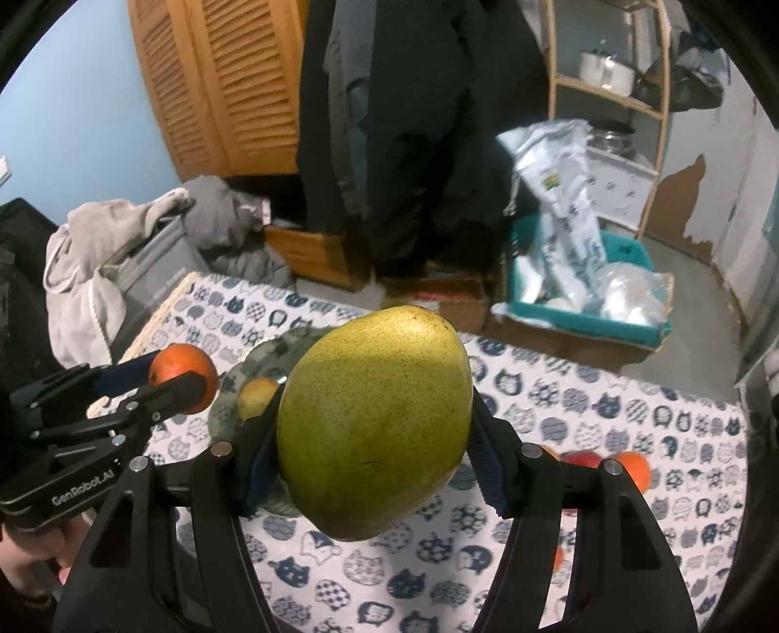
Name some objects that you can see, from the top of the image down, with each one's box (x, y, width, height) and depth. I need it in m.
black coat: [298, 0, 250, 267]; 0.371 m
white plastic bag: [497, 119, 110, 193]; 0.380 m
teal plastic basin: [507, 215, 164, 134]; 0.530 m
gray storage box: [111, 216, 98, 144]; 0.492 m
cardboard box: [381, 278, 109, 56]; 0.721 m
yellow fruit: [277, 306, 195, 234]; 0.069 m
green glass plate: [208, 326, 126, 192]; 0.428 m
yellow fruit: [237, 377, 41, 45]; 0.325 m
red apple: [560, 450, 42, 18]; 0.227 m

